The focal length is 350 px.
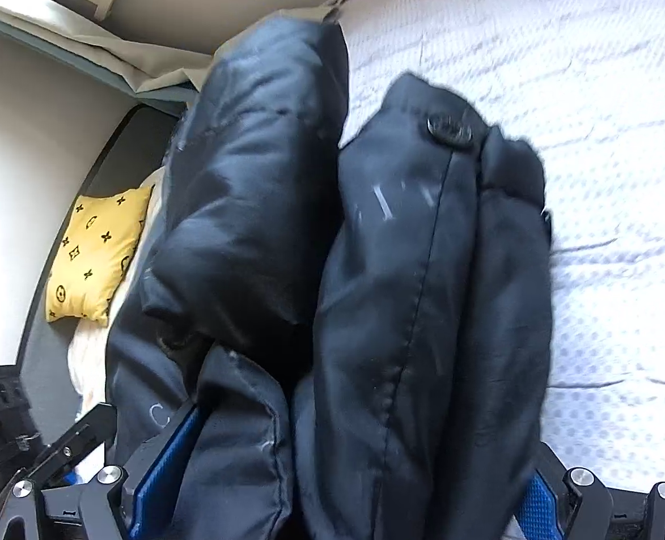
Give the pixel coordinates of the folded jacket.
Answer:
(376, 346)

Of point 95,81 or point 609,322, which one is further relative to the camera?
point 95,81

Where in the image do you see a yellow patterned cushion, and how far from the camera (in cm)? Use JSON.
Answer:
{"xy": [98, 255], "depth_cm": 73.4}

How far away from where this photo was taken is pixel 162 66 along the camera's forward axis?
2.568 feet

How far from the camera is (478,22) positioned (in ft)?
0.731

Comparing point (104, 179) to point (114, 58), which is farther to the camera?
point (104, 179)

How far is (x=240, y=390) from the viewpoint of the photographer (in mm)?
82

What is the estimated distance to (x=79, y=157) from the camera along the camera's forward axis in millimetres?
895

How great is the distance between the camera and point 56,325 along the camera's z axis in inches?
31.12

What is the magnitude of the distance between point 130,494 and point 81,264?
907mm

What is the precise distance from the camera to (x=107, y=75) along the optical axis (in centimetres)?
73.2

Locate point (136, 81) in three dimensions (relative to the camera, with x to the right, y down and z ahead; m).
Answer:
(-0.539, -0.539, 0.763)

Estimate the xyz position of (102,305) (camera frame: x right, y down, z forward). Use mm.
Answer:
(-536, 67, 686)

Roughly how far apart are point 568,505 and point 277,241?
0.321 ft

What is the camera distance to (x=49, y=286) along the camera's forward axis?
74.0 cm

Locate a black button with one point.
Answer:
(449, 130)

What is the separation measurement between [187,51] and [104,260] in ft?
2.043

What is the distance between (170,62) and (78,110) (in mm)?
426

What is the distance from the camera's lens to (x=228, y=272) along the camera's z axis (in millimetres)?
87

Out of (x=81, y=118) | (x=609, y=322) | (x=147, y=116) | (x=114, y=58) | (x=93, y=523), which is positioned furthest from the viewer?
(x=147, y=116)
